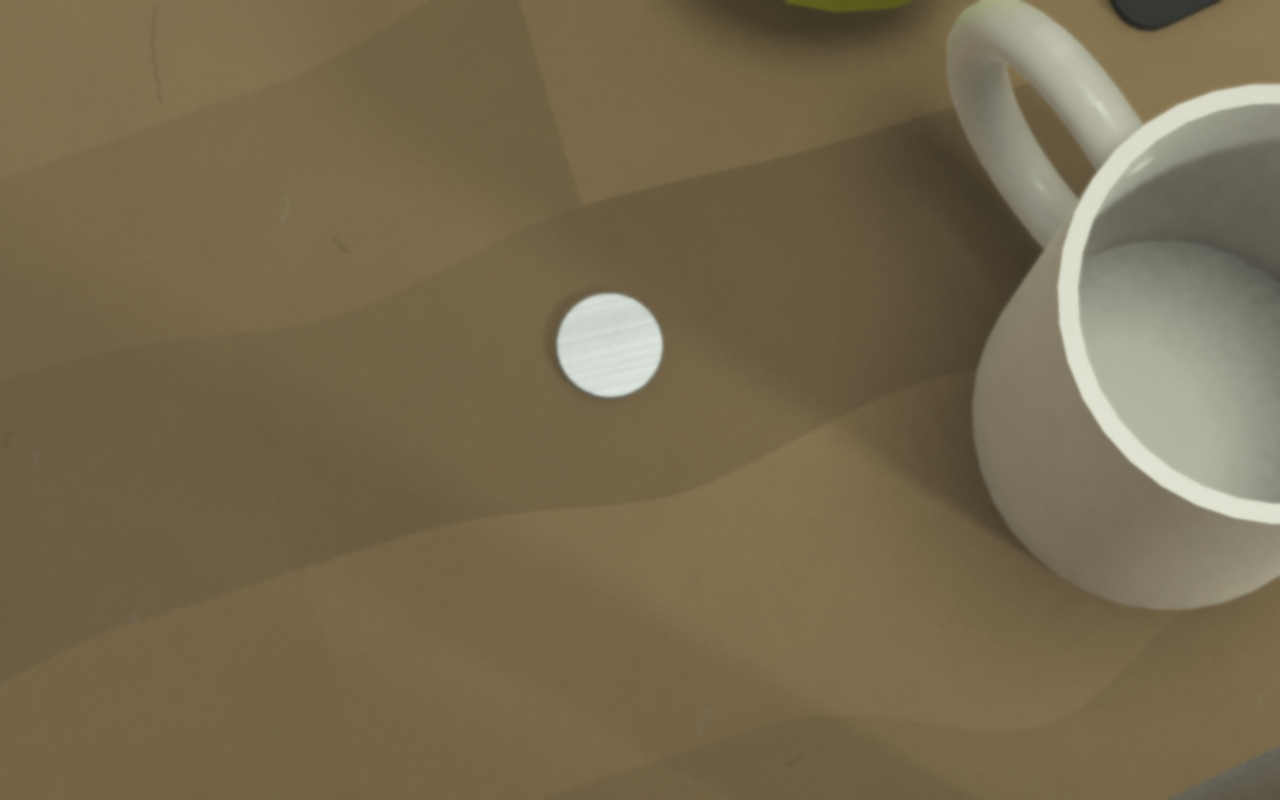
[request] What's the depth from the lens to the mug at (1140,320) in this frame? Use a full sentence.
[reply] The distance between the lens and the mug at (1140,320) is 725 mm.
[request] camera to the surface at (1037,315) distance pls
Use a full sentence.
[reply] The distance between the lens and the surface at (1037,315) is 646 mm.
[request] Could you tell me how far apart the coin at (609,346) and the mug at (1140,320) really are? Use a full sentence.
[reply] The distance from the coin at (609,346) to the mug at (1140,320) is 93 mm.
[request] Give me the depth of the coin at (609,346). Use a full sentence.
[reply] The range from the camera to the coin at (609,346) is 722 mm.
